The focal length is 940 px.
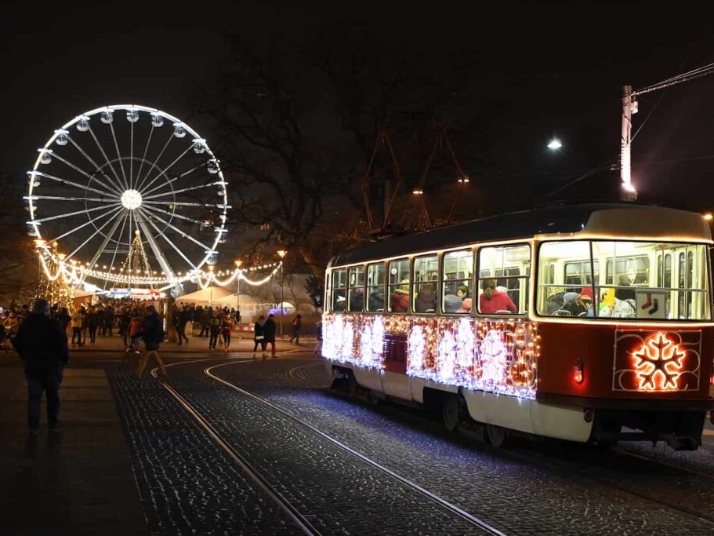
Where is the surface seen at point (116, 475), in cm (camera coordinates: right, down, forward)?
(-253, 218, 996)

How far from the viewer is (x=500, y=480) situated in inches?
402

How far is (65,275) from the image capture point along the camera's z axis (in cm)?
4630

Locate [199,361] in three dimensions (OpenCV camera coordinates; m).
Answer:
(-5.34, 3.16, 32.07)

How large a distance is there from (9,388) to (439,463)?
37.6 feet

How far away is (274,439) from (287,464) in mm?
2085

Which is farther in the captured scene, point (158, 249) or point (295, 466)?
point (158, 249)

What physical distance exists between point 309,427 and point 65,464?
455 cm

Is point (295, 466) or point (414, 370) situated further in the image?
point (414, 370)

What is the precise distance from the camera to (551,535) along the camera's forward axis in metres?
7.68

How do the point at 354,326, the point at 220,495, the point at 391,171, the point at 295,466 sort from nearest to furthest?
the point at 220,495 < the point at 295,466 < the point at 354,326 < the point at 391,171

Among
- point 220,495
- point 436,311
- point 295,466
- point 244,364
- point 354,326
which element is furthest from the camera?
point 244,364

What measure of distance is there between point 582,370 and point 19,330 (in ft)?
24.3

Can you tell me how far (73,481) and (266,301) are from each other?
196 feet

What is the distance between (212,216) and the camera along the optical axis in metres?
42.3

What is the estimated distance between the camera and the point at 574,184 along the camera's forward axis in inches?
2389

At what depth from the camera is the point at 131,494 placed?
29.4 feet

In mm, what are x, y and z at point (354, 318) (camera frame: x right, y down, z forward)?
(-45, 978, 18393)

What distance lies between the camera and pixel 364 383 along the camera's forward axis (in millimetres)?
17781

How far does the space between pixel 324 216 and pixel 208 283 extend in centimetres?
1629

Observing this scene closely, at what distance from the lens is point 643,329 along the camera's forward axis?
10.8 m

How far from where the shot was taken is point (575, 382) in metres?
10.7

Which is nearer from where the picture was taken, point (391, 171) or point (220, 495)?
point (220, 495)
